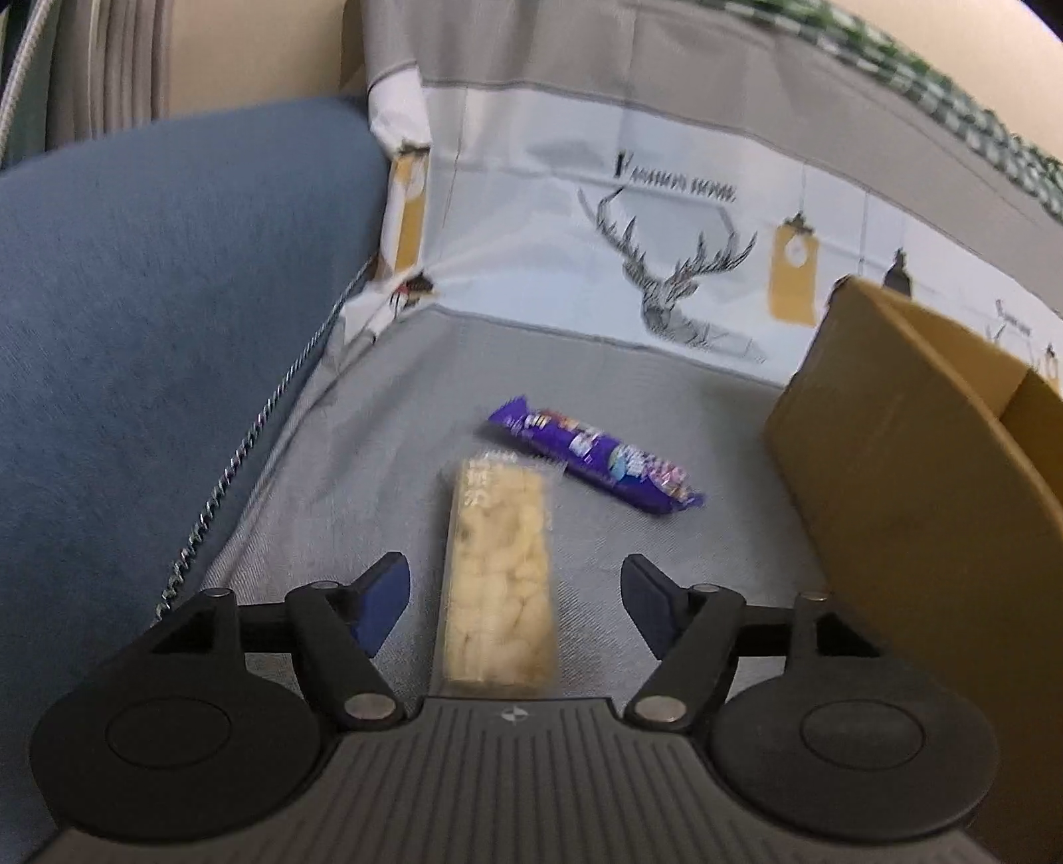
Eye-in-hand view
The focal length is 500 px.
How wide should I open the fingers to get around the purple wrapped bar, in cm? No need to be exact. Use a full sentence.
In reality, the purple wrapped bar is 3 cm wide.
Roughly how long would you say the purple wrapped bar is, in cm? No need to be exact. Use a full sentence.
Physically, the purple wrapped bar is about 12 cm in length.
